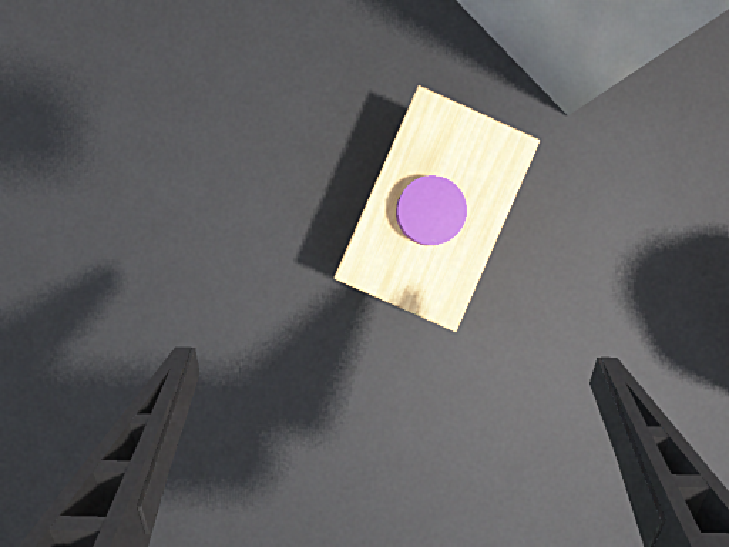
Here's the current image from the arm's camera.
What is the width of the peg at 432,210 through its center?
~0.02 metres
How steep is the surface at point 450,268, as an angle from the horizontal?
~0 deg
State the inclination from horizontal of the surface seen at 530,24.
~90 deg
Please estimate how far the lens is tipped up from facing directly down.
~2 deg
